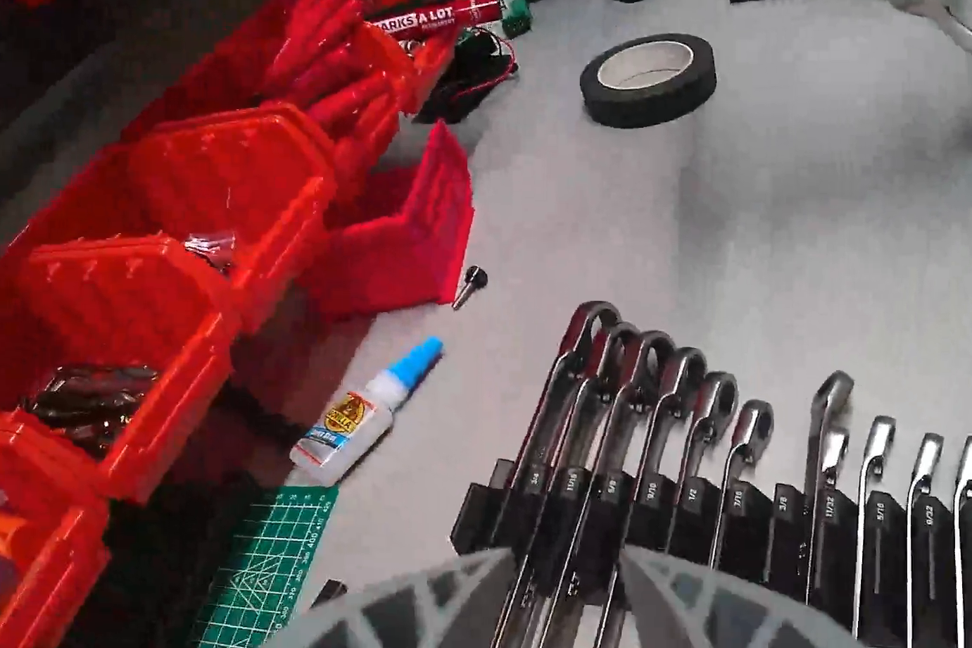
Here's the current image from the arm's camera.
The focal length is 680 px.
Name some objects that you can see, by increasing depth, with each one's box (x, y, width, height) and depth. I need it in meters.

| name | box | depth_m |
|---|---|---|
| silver wrench | [851, 416, 45, 223] | 0.294 |
| red plastic bin | [24, 104, 312, 230] | 0.371 |
| white glue bottle | [289, 337, 154, 149] | 0.372 |
| red plastic bin | [299, 121, 175, 199] | 0.412 |

